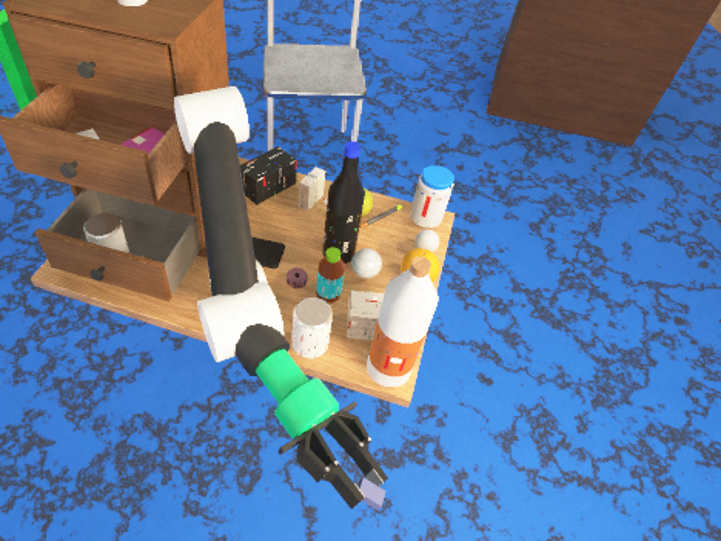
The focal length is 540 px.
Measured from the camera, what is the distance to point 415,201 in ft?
4.33

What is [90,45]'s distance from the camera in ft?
2.79

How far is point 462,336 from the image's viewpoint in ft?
6.89

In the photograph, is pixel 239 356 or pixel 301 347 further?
pixel 301 347

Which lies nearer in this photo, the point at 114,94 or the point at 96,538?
the point at 114,94

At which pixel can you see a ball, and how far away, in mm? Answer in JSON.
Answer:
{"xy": [365, 262], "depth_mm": 1175}

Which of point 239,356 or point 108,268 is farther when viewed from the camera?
point 108,268

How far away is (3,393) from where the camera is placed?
1704 mm

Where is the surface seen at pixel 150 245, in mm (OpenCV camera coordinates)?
(-476, -56, 1190)

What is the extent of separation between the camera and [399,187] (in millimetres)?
2630

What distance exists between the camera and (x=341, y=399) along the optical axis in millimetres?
1859

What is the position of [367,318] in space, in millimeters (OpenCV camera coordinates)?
(13, 93, 1058)

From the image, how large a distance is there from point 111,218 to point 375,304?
0.57m

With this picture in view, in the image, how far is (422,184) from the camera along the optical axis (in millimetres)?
1273

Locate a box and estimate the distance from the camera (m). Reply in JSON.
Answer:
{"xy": [311, 188], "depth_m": 1.303}

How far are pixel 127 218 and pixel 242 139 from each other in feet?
1.79

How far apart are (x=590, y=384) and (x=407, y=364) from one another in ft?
4.25

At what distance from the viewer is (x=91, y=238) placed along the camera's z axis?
104.8cm

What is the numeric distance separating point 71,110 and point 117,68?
24.5cm

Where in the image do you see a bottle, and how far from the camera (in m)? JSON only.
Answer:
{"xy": [344, 207], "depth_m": 1.108}
